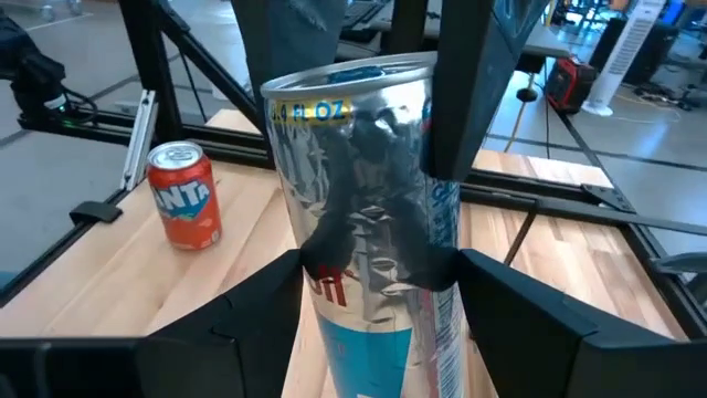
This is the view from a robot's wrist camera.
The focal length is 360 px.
Operator: How far does the TCP still need to travel forward to reach the level of the can at <180, 177>, in cm? Answer in JSON.
Robot: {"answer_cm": 25.8}
Operator: How big is the sideways gap from the hand to the can at <180, 177>, and which way, in cm? Answer in JSON. Positive means right.
Robot: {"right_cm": -18.9}
